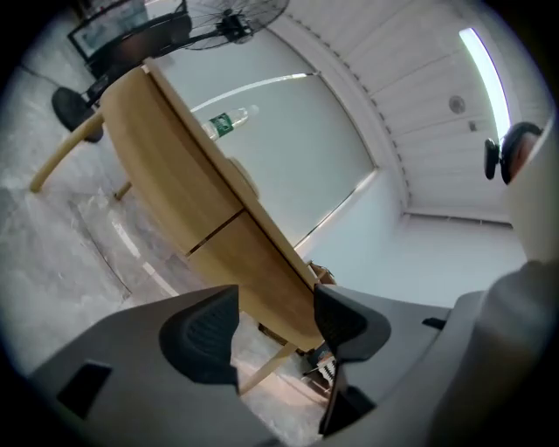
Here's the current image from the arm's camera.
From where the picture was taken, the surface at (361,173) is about 1.87 m away.
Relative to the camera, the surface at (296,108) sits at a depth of 1.40 m.
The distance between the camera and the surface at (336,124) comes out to 1.64 m.
